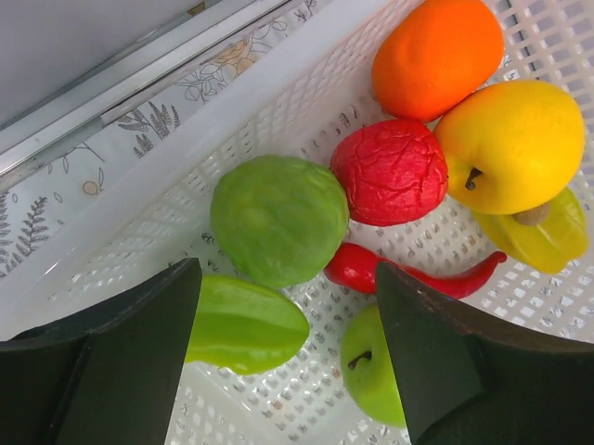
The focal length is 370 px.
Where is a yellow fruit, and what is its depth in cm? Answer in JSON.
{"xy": [514, 136], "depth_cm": 18.6}
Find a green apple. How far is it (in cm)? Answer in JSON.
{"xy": [366, 363], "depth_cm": 22.3}
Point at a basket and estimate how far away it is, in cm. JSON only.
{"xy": [318, 59], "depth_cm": 14.6}
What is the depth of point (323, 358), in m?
0.276
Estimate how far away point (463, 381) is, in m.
0.076
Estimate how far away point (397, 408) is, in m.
0.210
